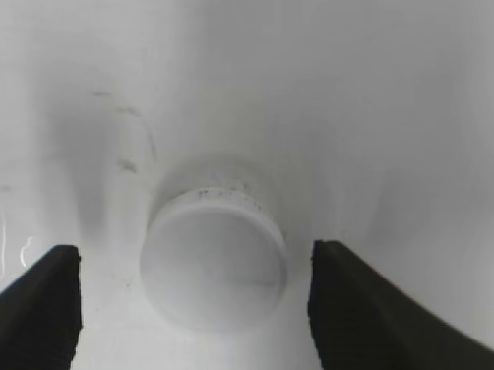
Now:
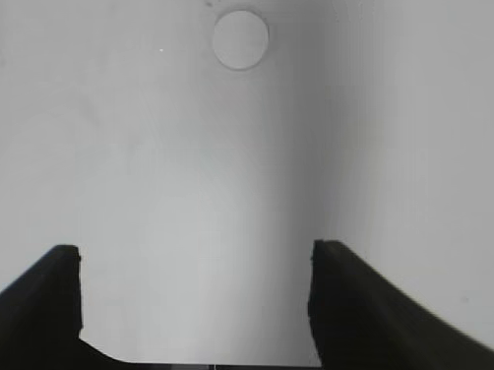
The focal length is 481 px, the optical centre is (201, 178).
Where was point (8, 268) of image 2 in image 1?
out of view
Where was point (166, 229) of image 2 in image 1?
out of view
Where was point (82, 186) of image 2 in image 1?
out of view
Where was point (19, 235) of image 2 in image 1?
out of view
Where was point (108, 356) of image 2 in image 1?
out of view
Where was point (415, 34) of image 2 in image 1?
out of view
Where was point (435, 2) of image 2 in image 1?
out of view
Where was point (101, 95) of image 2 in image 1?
out of view
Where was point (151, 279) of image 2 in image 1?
out of view
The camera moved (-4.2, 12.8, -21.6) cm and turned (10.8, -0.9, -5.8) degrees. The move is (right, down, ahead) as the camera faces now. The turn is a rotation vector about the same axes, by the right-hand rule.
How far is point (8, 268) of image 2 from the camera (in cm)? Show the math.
Match in image 1: out of view, so can't triangulate
Estimated depth ≈ 38.5 cm
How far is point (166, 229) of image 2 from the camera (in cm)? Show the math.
Match in image 1: out of view, so can't triangulate
Estimated depth ≈ 36.6 cm
